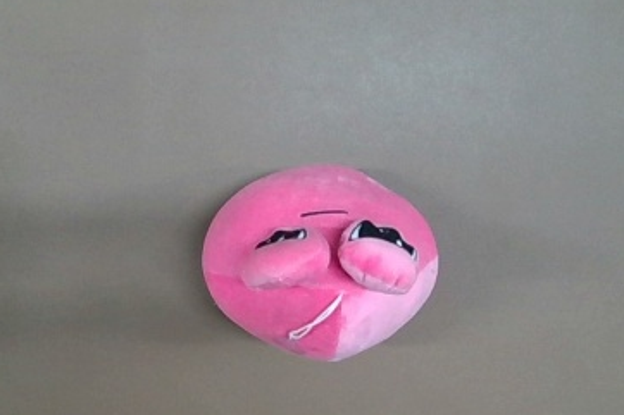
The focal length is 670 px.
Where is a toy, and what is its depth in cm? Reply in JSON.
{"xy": [318, 257], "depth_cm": 42.7}
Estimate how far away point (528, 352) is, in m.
0.626
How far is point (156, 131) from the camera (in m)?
0.597
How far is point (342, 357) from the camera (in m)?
0.504
